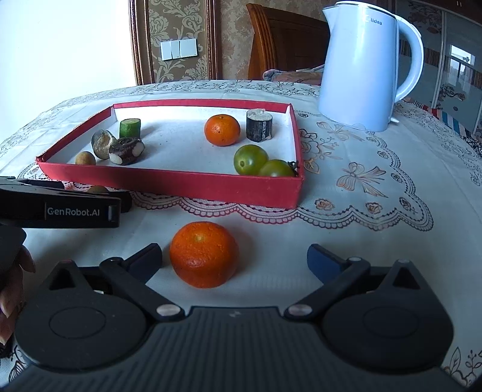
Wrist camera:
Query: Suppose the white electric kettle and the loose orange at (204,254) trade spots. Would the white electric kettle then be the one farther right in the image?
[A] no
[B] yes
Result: [A] no
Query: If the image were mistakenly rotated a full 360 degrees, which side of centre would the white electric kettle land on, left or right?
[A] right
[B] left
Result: [A] right
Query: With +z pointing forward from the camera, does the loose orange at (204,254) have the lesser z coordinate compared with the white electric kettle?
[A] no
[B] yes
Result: [B] yes
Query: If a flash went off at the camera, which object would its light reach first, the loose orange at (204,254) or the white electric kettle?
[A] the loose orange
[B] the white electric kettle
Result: [A] the loose orange
